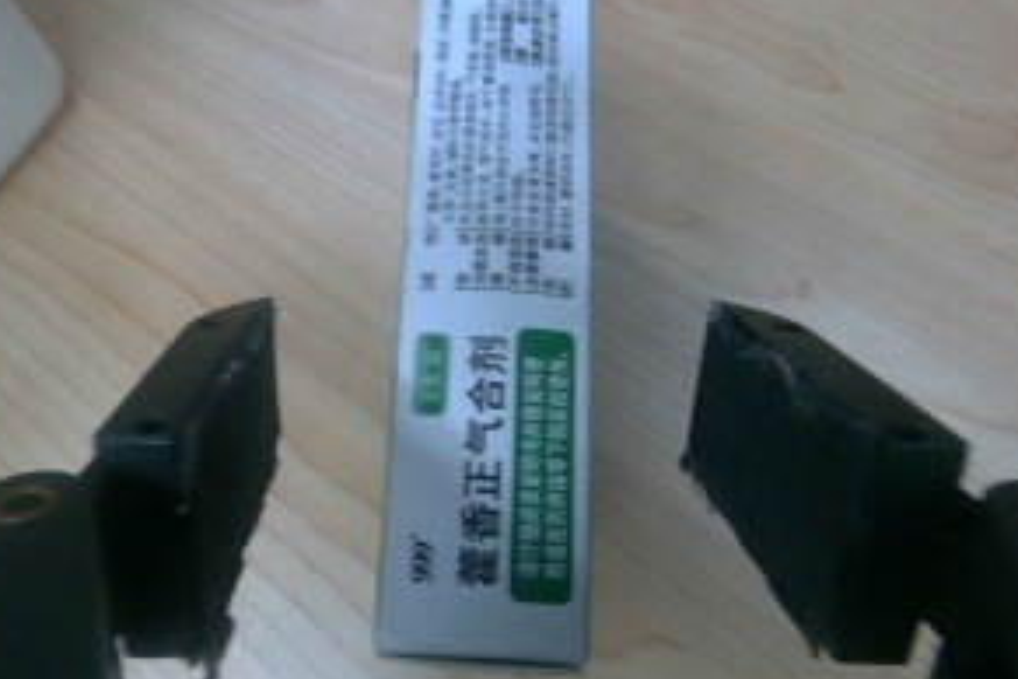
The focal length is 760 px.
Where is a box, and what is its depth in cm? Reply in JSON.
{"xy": [481, 603], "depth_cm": 9.6}
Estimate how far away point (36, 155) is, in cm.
22.5
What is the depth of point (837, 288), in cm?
20.0
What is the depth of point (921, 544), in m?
0.070
